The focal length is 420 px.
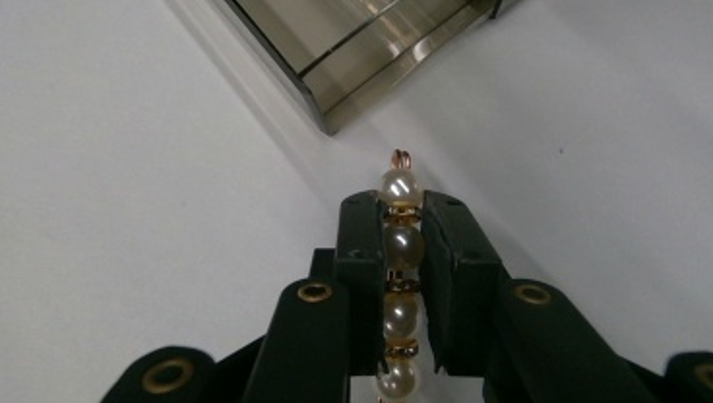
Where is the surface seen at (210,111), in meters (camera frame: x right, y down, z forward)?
(-0.046, -0.028, 0.130)

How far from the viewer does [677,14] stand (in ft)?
0.429

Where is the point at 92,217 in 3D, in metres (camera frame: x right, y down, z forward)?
(-0.079, 0.005, 0.125)

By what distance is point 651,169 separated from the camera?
0.122 meters

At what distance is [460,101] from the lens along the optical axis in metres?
0.128

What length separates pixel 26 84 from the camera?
13.6 cm

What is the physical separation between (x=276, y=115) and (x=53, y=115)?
0.239 feet

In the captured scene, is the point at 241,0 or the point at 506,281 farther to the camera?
the point at 241,0

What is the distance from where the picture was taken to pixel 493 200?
122 mm

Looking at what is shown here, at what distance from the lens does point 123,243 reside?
123 millimetres

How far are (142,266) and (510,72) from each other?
0.409 feet

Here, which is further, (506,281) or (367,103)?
(367,103)

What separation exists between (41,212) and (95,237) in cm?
2.0

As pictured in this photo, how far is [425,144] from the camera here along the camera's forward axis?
126mm

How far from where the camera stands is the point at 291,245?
0.120 meters

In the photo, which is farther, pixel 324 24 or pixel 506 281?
pixel 324 24

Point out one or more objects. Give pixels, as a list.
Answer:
- pearl strand (398,281)

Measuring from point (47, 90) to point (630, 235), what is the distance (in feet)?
0.606
